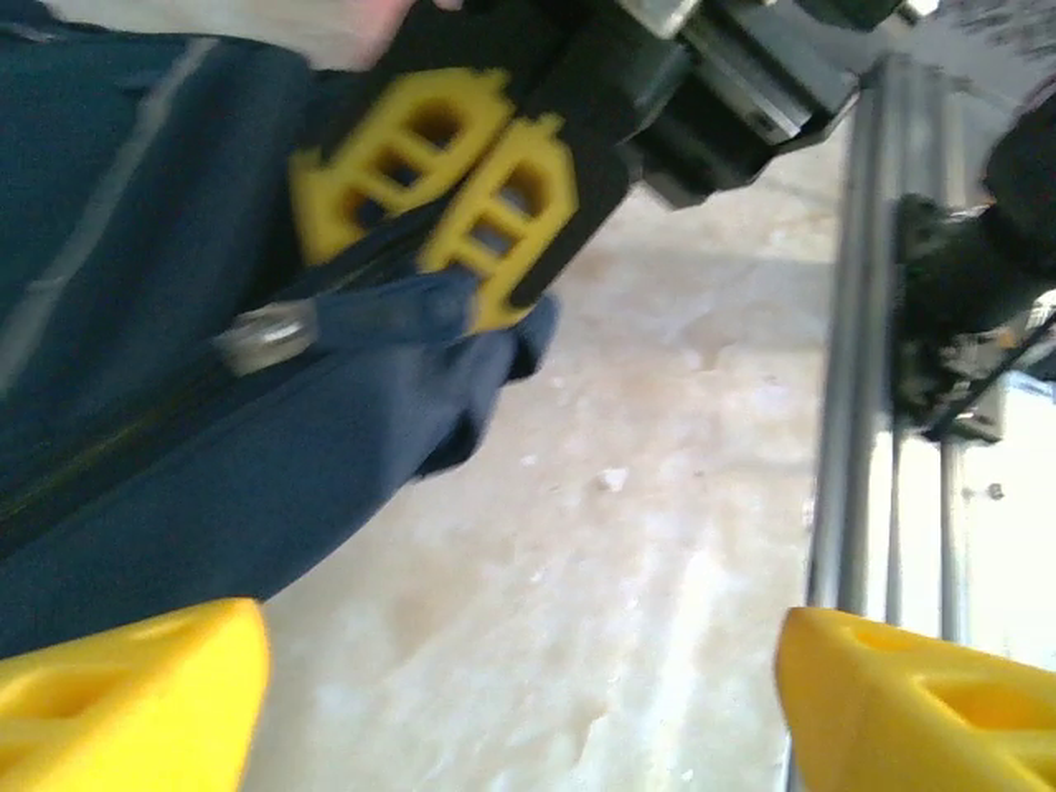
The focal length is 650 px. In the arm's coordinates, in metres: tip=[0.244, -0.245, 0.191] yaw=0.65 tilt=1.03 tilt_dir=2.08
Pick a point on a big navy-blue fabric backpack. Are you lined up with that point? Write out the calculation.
Big navy-blue fabric backpack: pixel (170, 482)
Where the gripper would land if lowered vertically: (409, 739)
Error right in the image ≈ -0.060 m
Error up in the image ≈ 0.029 m
Image right, in the arm's axes = (cos(yaw), sin(yaw)) = (cos(0.65), sin(0.65)) = (0.796, 0.605)
Image up, in the arm's axes = (-sin(yaw), cos(yaw)) = (-0.605, 0.796)
Move = error right · image right + error up · image up = -0.060 · (0.796, 0.605) + 0.029 · (-0.605, 0.796) = (-0.065, -0.013) m
Goal = tip + move = (0.244, -0.245) + (-0.065, -0.013) = (0.179, -0.258) m
Distance to move = √((-0.065)² + (-0.013)²) = 0.066 m
Lined up (within 0.02 m)? 0.066 ≥ 0.02, so no
